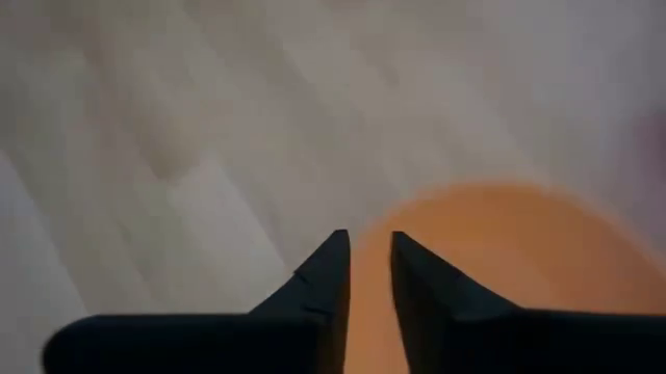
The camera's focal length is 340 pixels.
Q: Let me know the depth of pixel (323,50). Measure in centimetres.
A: 24.4 centimetres
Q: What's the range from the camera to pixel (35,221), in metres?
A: 0.238 metres
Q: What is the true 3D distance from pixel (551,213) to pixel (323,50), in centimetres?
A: 18.9 centimetres
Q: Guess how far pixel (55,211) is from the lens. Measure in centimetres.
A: 23.8 centimetres
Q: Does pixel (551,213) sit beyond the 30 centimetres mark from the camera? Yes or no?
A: No
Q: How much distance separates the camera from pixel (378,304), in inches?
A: 8.4 inches
